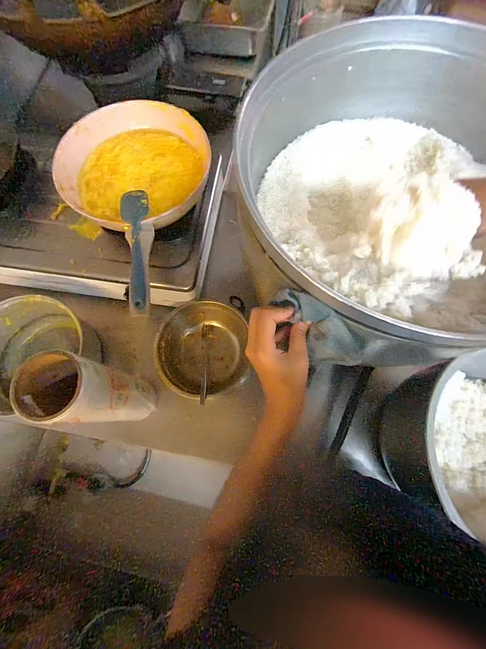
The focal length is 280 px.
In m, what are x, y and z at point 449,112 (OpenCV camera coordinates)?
(0.342, -0.352, 0.467)

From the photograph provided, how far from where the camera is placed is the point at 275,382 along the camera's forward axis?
0.318 metres

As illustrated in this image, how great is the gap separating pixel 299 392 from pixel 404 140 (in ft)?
1.601

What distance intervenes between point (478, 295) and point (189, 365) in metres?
0.536

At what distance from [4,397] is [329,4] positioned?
2.818 meters

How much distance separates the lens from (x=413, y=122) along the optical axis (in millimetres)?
500

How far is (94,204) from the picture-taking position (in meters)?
0.569

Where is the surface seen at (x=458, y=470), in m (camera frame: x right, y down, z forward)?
(0.405, 0.274, 0.530)

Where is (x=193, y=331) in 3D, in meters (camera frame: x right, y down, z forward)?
(-0.114, 0.017, 0.655)

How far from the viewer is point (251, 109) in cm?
36.2

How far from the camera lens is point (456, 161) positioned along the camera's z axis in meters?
0.461

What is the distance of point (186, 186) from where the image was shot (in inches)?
23.22

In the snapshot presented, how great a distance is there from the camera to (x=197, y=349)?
25.94 inches

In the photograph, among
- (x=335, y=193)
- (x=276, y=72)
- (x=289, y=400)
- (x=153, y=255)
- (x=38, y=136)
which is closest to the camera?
(x=289, y=400)

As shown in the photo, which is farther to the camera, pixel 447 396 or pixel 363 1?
pixel 363 1

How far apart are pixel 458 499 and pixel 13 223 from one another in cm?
116.9

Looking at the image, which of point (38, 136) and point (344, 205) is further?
point (38, 136)

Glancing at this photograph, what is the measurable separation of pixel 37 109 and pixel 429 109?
99.5 centimetres

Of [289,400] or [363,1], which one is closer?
[289,400]

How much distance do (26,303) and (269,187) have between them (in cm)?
56.1

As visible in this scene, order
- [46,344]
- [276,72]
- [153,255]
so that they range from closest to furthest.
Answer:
[276,72] → [153,255] → [46,344]

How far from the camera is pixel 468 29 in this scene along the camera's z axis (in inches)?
15.24

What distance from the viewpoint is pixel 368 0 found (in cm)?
178.8
